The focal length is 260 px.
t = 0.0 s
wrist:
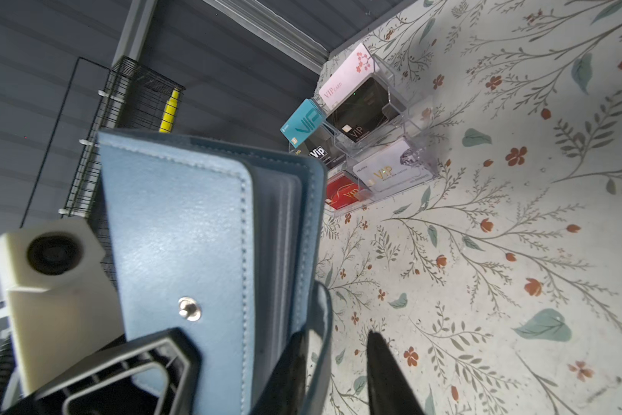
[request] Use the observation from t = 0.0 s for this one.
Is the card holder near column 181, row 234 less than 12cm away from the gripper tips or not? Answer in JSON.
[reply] {"value": true}
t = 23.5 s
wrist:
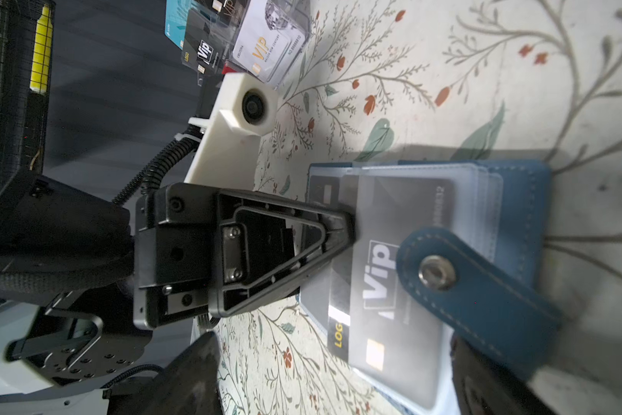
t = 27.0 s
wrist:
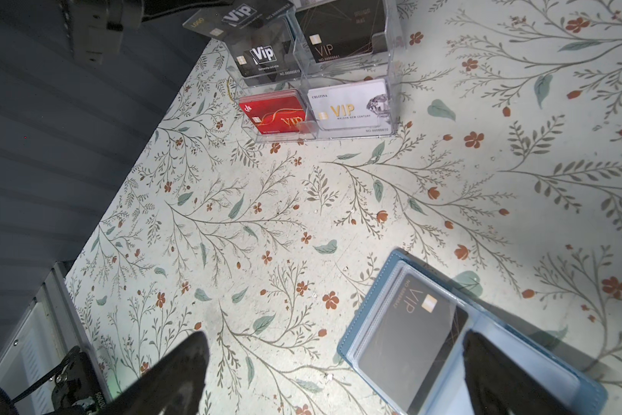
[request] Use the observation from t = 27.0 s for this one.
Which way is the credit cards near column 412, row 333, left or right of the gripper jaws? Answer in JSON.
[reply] {"value": "right"}
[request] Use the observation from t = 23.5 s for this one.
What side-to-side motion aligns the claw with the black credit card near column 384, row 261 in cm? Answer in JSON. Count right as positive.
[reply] {"right_cm": 2.2}
